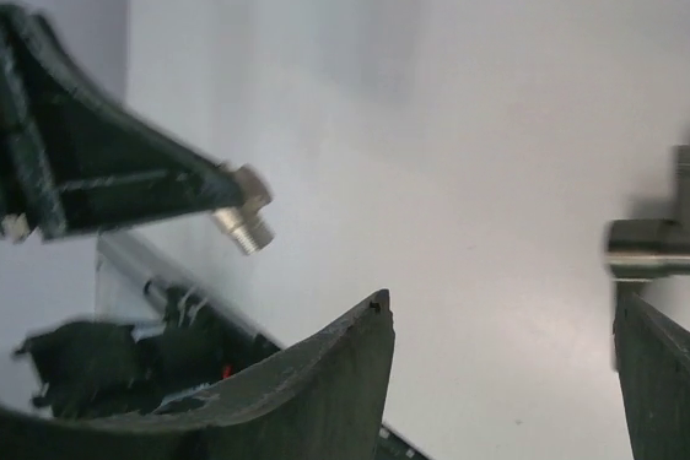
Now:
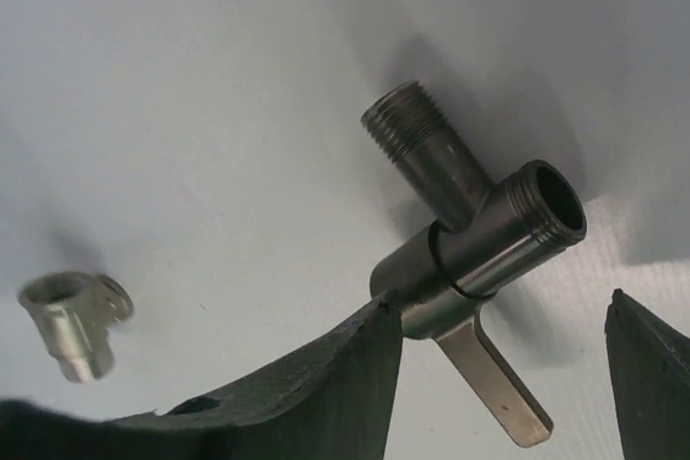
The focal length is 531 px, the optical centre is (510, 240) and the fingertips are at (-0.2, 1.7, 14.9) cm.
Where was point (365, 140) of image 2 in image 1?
[650, 155]
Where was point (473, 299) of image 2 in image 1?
[662, 270]
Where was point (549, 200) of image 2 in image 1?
out of view
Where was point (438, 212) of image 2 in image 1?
[678, 216]
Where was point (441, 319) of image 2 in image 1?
[633, 270]
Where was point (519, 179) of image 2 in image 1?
out of view
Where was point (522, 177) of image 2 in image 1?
out of view
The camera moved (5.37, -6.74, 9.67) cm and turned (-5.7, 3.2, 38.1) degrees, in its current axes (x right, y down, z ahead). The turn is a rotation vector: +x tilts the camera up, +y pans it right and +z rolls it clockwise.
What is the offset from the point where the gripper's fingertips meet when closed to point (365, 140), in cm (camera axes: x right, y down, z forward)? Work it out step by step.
Match in image 1: (650, 155)
Lens distortion: small
Without the rotation = (650, 155) rotated by (5.7, -3.2, -38.1) degrees = (524, 44)
Disparity in x = 524 - 365 = 159 px
Pixels from centre = 524 - 510 = 14 px
Depth = (focal length * move right - pixels from centre * move ahead) / disparity = (531 * 5.37 - 14 * 9.67) / 159 = (2851.47 - 135.38) / 159 = 2716.09 / 159 = 17.1 cm
Right of the camera = (x - centre x) * depth / focal length = (365 - 510) * 17.1 / 531 = -4.7 cm
Down from the camera = (y - centre y) * depth / focal length = (140 - 240) * 17.1 / 531 = -3.2 cm
From the fingertips = (right, down, depth) - fingertips = (-4.7, -3.2, 17.1) - (-0.2, 1.7, 14.9) = (-4.5, -4.9, 2.2) cm
If I closed now, would that point be between the fingertips? no
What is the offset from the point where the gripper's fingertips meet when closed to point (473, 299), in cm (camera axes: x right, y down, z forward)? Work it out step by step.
Match in image 1: (662, 270)
Lens distortion: small
Without the rotation = (662, 270) rotated by (5.7, -3.2, -38.1) degrees = (603, 131)
Disparity in y = 131 - 299 = -168 px
Pixels from centre = 131 - 240 = -109 px
Depth = (focal length * move down - pixels from centre * move ahead) / disparity = (531 * (-6.74) - (-109) * 9.67) / (-168) = (-3578.94 - (-1054.03)) / (-168) = -2524.91 / (-168) = 15.0 cm
Right of the camera = (x - centre x) * depth / focal length = (473 - 510) * 15.0 / 531 = -1.0 cm
Down from the camera = (y - centre y) * depth / focal length = (299 - 240) * 15.0 / 531 = 1.7 cm
From the fingertips = (right, down, depth) - fingertips = (-1.0, 1.7, 15.0) - (-0.2, 1.7, 14.9) = (-0.8, 0.0, 0.1) cm
If I closed now, would that point be between the fingertips? yes
